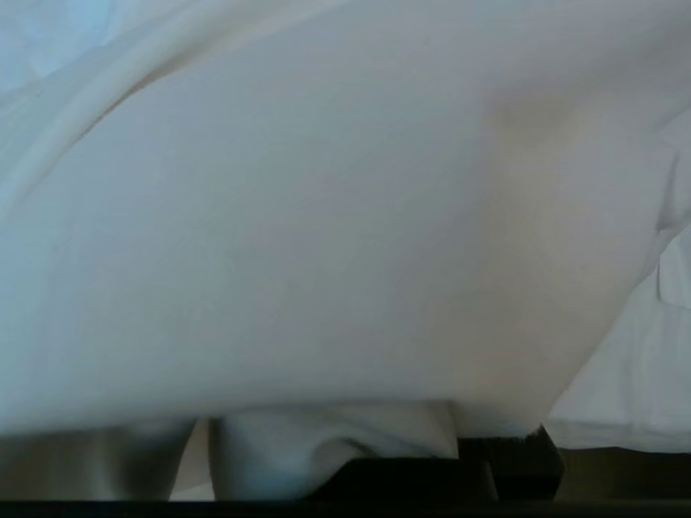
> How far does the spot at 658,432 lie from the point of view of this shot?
~0.294 m
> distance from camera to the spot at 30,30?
~0.276 m
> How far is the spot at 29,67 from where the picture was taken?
~0.272 m
